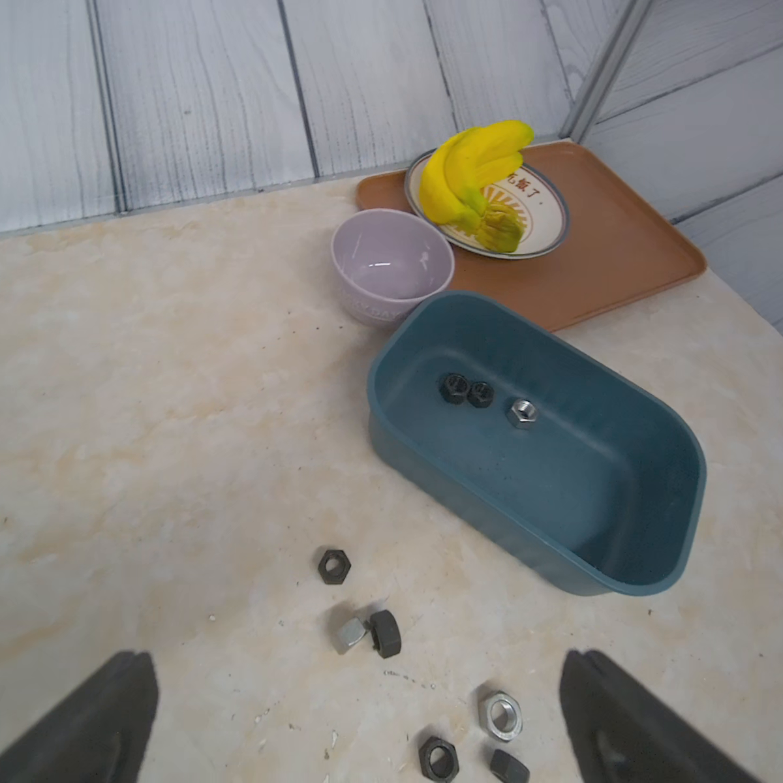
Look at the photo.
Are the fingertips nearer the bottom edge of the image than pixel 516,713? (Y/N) N
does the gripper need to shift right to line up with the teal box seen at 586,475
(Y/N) Y
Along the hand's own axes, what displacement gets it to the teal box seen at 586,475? right by 20.7 centimeters, down by 12.6 centimeters and forward by 24.9 centimeters
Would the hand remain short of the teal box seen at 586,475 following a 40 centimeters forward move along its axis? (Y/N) N
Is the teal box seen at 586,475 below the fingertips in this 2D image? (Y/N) N
